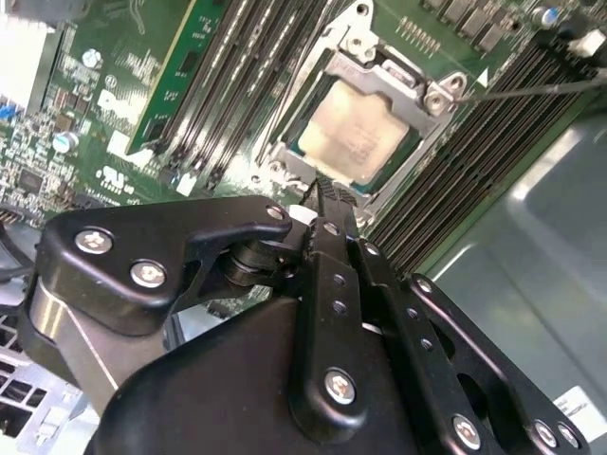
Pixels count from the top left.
Q1. Estimate the true distance between the cpu cover near 408,85 and the thin bare metal rod near 531,89.
A) 0.389 m B) 0.208 m C) 0.060 m D) 0.111 m
A1. C

Q2. Along the viewing direction, how far away is the thin bare metal rod near 531,89?
A) 0.119 m B) 0.388 m C) 0.176 m D) 0.262 m
A2. C

Q3. Depth of the spot at pixel 103,285 from the viewer?
A) 0.063 m B) 0.094 m
A3. A

Q4. I need to know which of the cpu cover near 408,85 and the spot at pixel 245,325 is farther from the camera.
A) the cpu cover near 408,85 B) the spot at pixel 245,325
A4. A

Q5. Would you say the spot at pixel 557,383 is behind the spot at pixel 558,244, depth-wise, from the camera's view?
A) Yes B) No
A5. B

